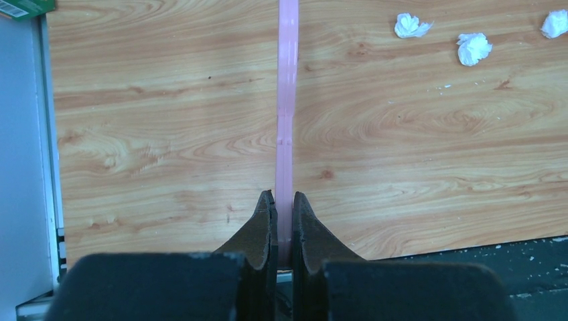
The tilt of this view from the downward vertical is 4 deg.
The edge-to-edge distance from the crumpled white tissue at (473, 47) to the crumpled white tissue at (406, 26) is 4.6 cm.
